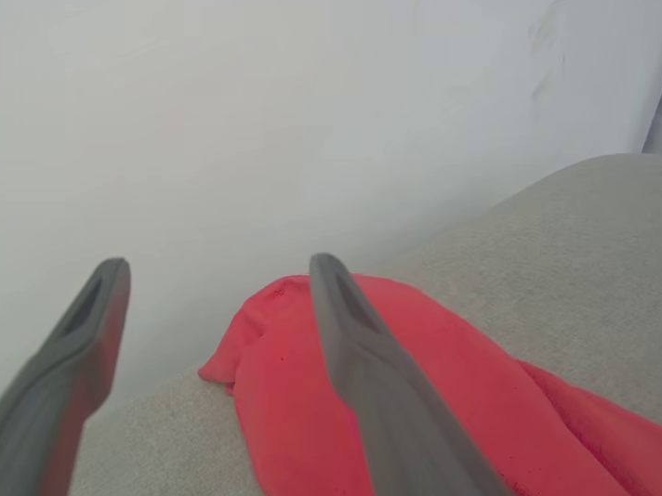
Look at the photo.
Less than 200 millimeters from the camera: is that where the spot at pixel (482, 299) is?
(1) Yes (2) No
2
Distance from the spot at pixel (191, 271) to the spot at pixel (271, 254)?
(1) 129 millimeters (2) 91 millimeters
2
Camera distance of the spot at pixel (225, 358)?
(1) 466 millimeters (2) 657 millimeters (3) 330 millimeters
3
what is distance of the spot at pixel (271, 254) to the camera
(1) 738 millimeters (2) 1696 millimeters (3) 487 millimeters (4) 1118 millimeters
3
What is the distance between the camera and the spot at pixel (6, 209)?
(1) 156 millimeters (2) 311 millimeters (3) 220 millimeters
2
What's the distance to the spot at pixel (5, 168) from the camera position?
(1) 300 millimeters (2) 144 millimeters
1
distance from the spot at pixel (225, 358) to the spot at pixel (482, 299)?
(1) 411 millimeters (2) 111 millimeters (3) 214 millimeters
3
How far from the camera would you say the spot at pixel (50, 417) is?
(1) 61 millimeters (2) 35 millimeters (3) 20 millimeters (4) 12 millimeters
1
